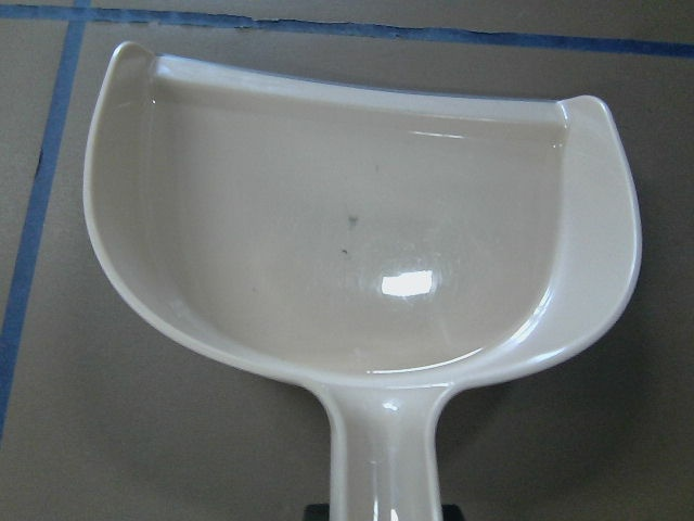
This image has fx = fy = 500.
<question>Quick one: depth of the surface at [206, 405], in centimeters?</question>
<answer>around 23.5 centimeters</answer>
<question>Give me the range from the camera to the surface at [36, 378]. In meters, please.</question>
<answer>around 0.236 meters</answer>
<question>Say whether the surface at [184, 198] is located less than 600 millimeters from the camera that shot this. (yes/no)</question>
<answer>yes</answer>
